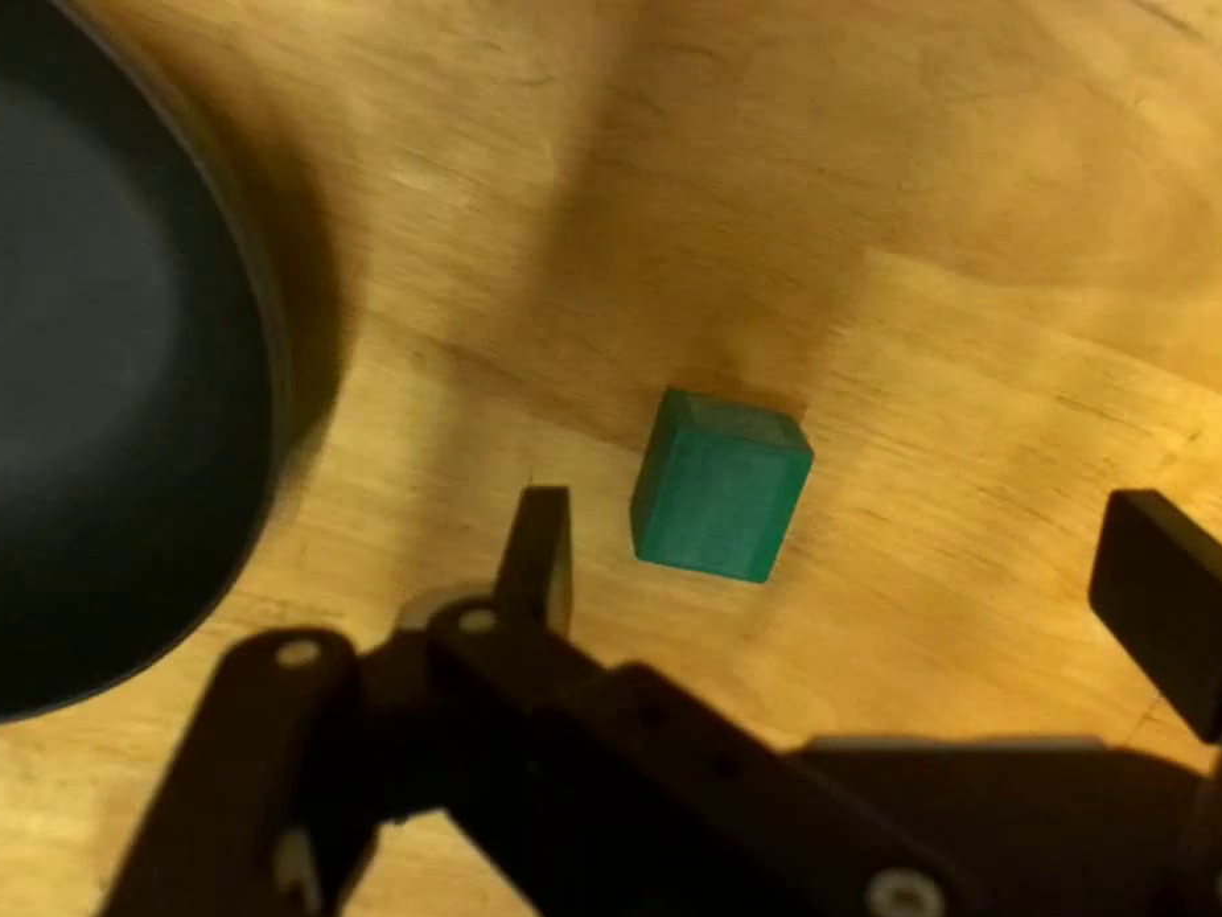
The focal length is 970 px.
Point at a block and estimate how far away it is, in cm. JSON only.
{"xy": [723, 496], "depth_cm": 24.3}
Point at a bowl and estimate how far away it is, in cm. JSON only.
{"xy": [12, 527], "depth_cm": 24.6}
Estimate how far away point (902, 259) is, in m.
0.249
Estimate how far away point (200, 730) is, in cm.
9.5
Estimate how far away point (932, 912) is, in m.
0.068
